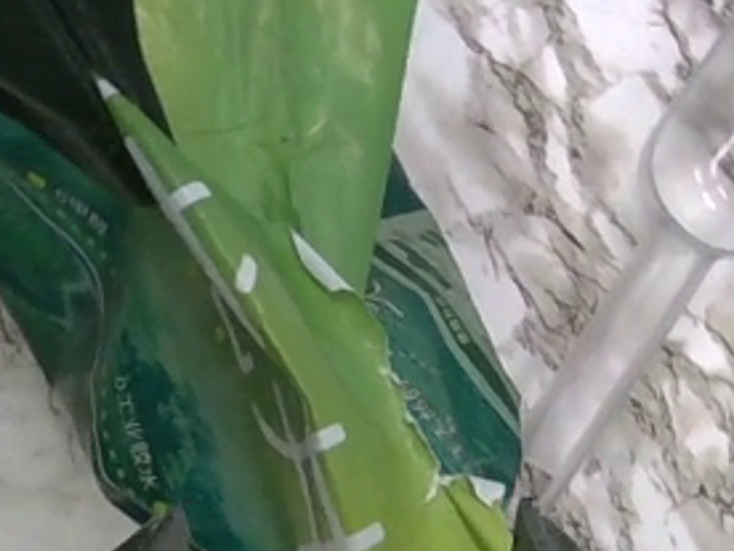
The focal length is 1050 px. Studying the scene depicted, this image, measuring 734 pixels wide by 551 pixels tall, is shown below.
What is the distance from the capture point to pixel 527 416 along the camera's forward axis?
0.376m

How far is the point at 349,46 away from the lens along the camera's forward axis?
0.247 metres

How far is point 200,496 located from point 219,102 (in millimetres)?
87

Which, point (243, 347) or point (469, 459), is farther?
point (469, 459)

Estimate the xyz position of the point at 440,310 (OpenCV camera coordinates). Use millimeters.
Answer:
(19, 9, 276)

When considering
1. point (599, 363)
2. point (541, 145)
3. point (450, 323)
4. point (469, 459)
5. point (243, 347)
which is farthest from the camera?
point (541, 145)

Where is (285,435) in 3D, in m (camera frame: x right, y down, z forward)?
(-0.015, 0.029, 0.191)

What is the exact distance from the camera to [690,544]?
369mm

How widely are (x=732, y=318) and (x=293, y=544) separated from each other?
0.248 metres

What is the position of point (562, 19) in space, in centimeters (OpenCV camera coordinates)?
(7.6, -9.8, 41.5)

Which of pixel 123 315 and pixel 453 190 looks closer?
pixel 123 315

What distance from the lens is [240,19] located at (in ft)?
0.784

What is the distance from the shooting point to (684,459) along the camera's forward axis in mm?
377

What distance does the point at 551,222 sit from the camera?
15.50 inches

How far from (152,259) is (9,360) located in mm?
155

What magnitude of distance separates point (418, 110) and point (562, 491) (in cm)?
15.0

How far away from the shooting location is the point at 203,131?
0.776 feet

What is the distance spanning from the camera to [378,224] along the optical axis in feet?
0.902

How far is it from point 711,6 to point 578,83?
0.068 meters

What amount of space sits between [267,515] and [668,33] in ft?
0.944

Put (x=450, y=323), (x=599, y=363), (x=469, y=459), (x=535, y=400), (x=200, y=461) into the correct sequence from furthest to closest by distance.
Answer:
(x=535, y=400), (x=599, y=363), (x=450, y=323), (x=469, y=459), (x=200, y=461)

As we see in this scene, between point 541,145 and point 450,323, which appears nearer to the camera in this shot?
point 450,323

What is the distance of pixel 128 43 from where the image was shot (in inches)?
7.27
